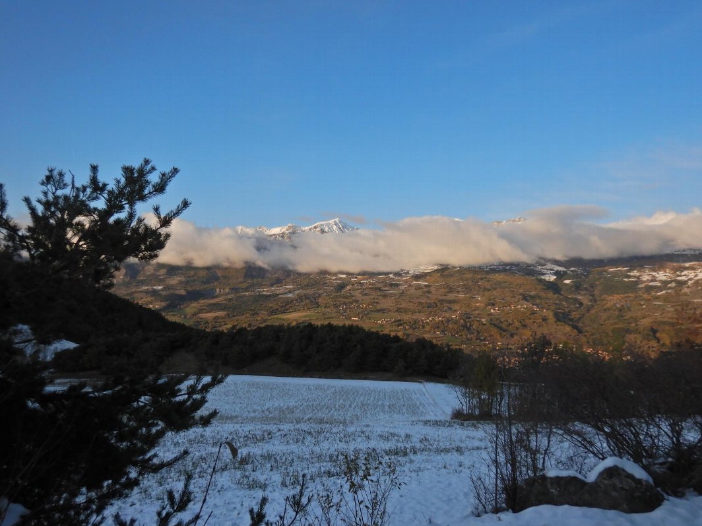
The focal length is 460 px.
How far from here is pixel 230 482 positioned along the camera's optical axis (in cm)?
1039

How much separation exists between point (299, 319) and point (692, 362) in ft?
237

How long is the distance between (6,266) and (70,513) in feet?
6.39

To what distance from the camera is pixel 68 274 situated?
3.76m

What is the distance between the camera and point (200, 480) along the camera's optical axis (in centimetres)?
1096

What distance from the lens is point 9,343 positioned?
11.5 ft

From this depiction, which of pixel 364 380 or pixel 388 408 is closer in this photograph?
pixel 388 408

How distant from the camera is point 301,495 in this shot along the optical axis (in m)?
3.76

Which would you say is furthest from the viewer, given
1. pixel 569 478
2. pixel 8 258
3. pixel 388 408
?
pixel 388 408

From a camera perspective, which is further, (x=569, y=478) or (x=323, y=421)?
(x=323, y=421)

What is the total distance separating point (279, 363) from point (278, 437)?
32.0 meters

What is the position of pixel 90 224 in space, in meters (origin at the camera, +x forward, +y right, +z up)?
(4.11, -2.32, 0.34)

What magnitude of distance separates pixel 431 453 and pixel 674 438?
7256mm

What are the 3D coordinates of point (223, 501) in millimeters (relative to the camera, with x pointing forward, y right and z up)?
(8851, -2457, -4625)

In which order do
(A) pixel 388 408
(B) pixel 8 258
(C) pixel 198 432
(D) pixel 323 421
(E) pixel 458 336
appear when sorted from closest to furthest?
(B) pixel 8 258
(C) pixel 198 432
(D) pixel 323 421
(A) pixel 388 408
(E) pixel 458 336

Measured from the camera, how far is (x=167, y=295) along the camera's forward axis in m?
23.2

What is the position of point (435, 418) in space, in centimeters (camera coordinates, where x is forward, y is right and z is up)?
(3075, 569, -1041)

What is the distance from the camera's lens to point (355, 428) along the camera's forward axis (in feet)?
71.2

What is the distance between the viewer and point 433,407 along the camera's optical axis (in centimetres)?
3462

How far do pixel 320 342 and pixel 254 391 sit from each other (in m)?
14.2

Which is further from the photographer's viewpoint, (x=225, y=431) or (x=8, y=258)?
(x=225, y=431)

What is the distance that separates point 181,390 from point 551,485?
21.8 feet

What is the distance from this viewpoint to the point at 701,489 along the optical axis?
8.64 m
